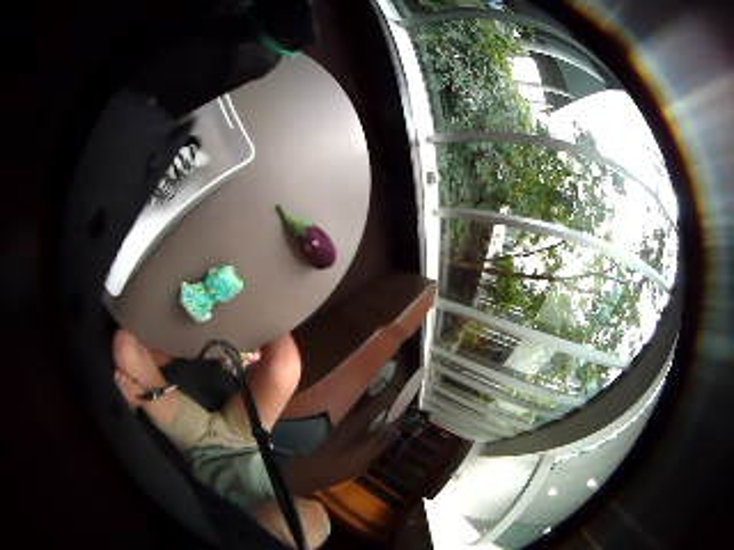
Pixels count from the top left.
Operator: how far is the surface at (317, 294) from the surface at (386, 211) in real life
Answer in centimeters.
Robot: About 102.8 cm.
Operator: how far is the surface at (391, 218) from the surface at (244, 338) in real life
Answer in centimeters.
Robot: About 132.0 cm.
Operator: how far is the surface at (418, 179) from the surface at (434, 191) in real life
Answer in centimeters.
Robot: About 35.9 cm.
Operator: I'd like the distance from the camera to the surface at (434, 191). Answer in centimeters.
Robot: About 139.5 cm.
